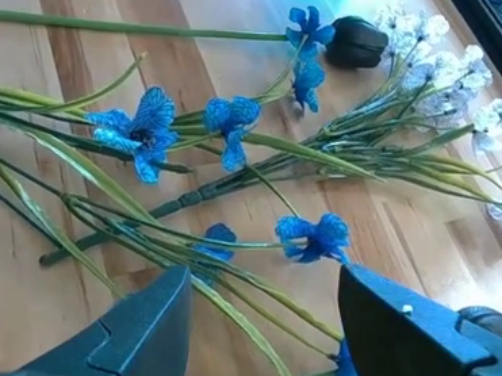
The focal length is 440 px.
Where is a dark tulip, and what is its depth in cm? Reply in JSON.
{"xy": [355, 49], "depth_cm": 30.8}
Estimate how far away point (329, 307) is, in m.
0.229
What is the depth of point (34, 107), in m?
0.171
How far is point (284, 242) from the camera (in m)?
0.209
